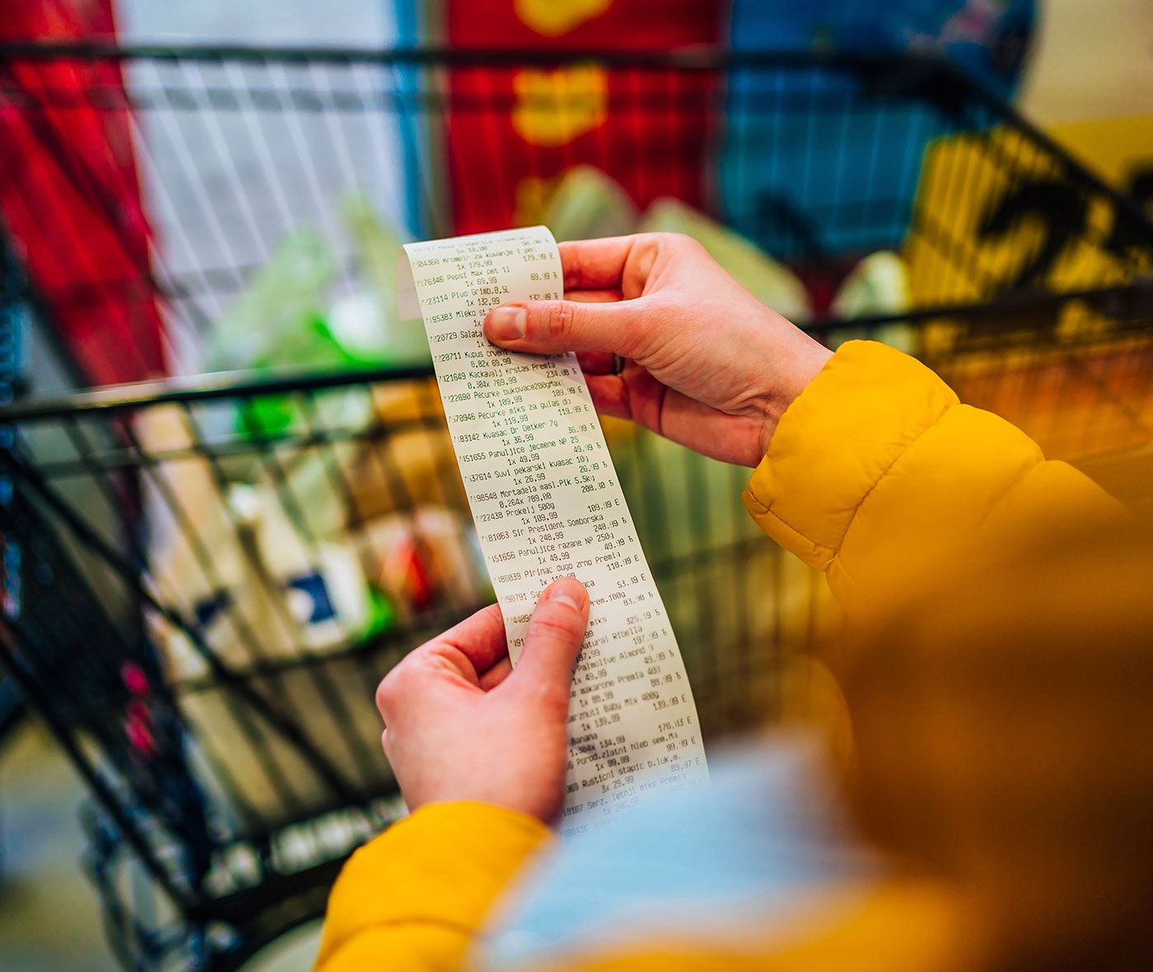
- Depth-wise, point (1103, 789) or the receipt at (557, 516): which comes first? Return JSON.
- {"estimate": "point (1103, 789)"}
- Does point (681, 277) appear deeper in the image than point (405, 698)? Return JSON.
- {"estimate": true}
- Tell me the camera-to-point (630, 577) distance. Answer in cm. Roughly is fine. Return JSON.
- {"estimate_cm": 34}
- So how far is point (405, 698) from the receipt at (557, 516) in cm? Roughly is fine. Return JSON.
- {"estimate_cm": 10}
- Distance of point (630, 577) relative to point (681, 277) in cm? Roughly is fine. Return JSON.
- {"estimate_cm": 15}
